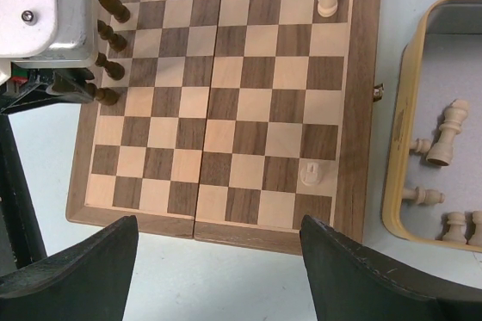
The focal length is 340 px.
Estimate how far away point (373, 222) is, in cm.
29.1
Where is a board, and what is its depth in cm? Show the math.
Pixel: (244, 88)
Edges: (120, 99), (370, 117)
Size in pixels = sqrt((370 - 120)^2 + (117 - 99)^2) = 251 px
Real size ≈ 23.7 cm
Distance from the camera = focal length * real size / size in pixels = 340 * 23.7 / 251 = 32.1 cm
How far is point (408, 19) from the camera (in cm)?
29.9
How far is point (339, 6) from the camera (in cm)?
29.2
